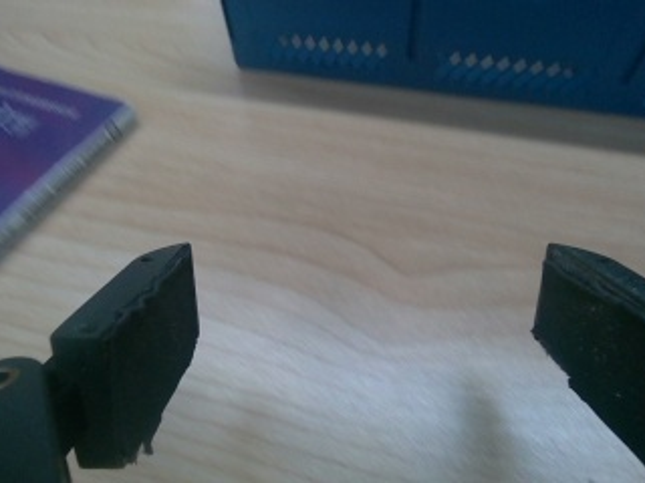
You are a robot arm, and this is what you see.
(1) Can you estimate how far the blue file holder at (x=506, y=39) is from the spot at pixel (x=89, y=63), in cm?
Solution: Best guess: 20.1 cm.
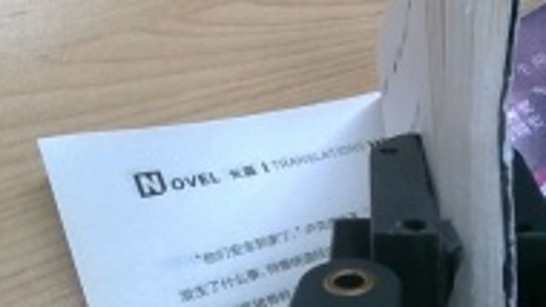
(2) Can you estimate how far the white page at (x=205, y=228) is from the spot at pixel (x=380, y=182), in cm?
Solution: Best guess: 6.2 cm.
